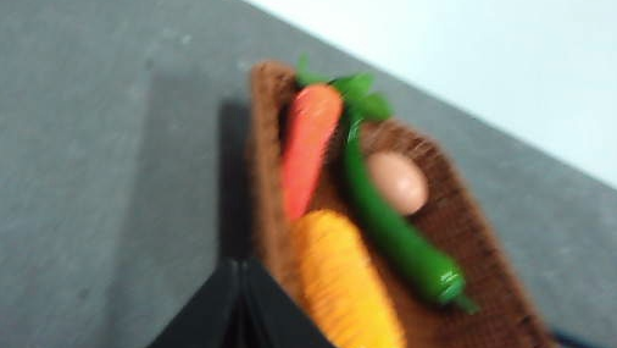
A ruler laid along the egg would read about 5.6 centimetres.
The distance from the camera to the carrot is 38.6 centimetres.
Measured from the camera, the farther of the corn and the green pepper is the green pepper.
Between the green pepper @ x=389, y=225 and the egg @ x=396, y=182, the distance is 4.9 centimetres.
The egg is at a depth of 43.9 centimetres.
